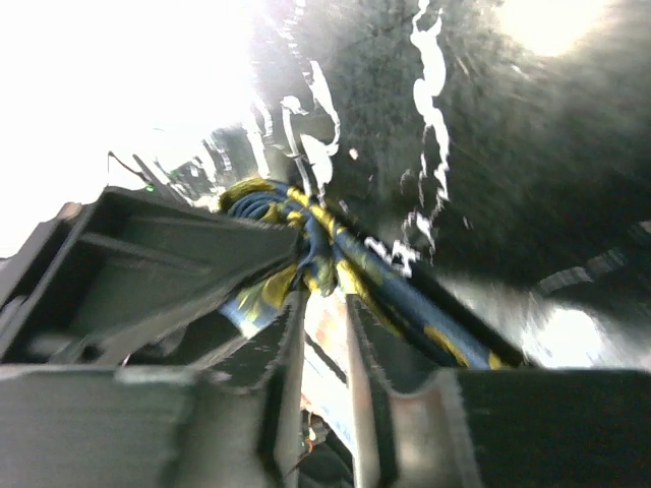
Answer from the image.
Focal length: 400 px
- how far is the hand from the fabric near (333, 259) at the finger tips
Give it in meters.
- about 0.018 m
